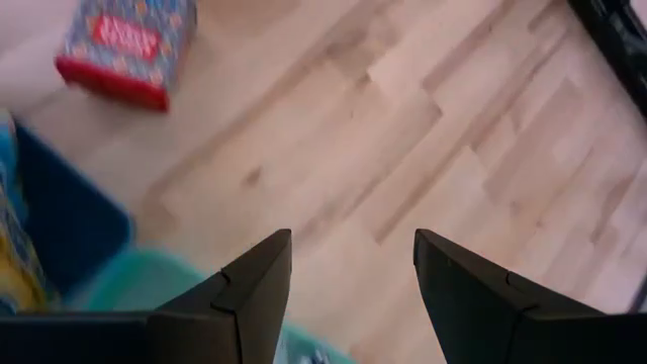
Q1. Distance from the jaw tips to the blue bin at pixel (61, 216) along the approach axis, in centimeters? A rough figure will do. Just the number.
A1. 11

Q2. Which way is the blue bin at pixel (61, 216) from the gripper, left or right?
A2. left

